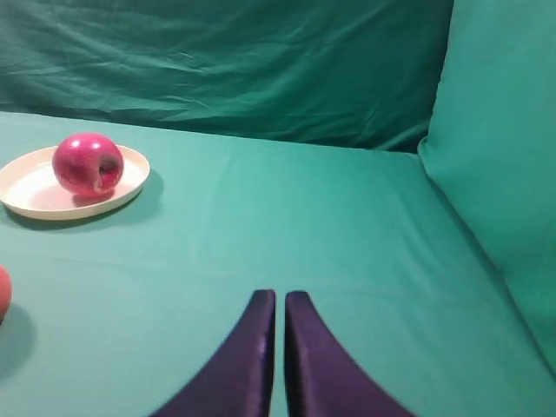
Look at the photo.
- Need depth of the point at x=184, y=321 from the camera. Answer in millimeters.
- 396 mm
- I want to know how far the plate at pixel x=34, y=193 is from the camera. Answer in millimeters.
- 547 mm
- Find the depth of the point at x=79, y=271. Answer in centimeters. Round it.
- 44 cm
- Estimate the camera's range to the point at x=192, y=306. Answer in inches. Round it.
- 16 in
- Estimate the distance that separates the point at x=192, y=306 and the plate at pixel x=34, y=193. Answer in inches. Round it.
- 11 in
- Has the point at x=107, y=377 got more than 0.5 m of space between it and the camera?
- No
